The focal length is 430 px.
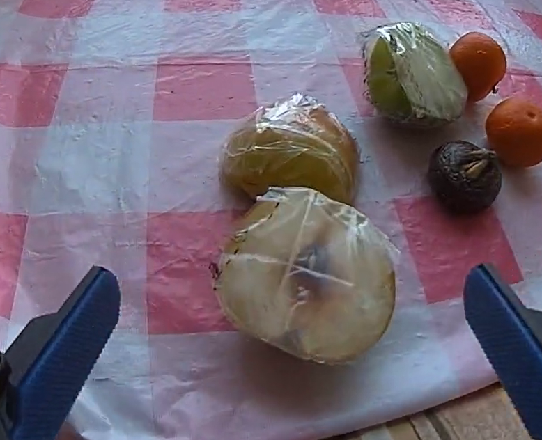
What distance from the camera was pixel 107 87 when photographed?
0.224 metres

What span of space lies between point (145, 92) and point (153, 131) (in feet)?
0.100

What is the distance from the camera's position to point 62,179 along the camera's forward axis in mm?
187

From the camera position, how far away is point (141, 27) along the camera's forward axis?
25.9 cm

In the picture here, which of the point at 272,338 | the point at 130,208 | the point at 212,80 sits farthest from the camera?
the point at 212,80

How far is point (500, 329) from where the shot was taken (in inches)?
3.43

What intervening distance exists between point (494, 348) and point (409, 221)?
0.111 metres

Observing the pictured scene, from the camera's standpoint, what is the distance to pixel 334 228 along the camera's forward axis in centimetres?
15.2

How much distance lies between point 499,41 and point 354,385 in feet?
1.017

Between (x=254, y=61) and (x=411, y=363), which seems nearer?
(x=411, y=363)

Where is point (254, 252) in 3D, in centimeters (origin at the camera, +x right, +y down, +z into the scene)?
(-0.5, 1.1, 14.4)

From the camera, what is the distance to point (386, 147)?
0.723ft

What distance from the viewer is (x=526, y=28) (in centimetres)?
33.5

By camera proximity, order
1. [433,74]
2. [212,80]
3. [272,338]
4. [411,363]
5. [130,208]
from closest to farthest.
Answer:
[272,338]
[411,363]
[130,208]
[433,74]
[212,80]

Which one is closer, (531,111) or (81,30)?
(531,111)

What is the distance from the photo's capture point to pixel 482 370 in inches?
6.11

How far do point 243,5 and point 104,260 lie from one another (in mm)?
214

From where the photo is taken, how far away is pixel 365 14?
0.298 meters

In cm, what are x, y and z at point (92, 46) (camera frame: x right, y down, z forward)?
(-11.7, -10.7, 24.3)

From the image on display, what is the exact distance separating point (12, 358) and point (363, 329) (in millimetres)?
105

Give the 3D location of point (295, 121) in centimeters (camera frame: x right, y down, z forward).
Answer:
(1.0, -4.2, 17.8)

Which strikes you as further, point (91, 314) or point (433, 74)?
point (433, 74)

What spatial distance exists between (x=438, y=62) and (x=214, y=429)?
8.22 inches
